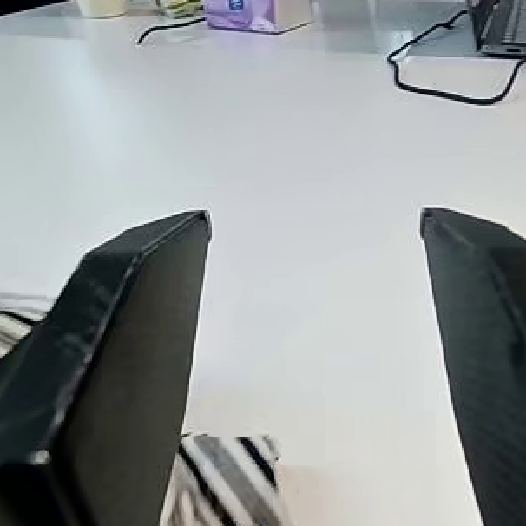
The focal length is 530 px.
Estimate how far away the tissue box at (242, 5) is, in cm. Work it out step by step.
Actual size ≈ 14.8 cm
Edge pixels: (205, 5), (309, 5)
Size in pixels = 309 - 205 = 104 px
Distance = focal length * actual size / size in pixels = 530 * 14.8 / 104 = 75.4 cm
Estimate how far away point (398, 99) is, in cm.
47.8
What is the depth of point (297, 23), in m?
0.76
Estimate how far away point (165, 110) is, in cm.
46.9
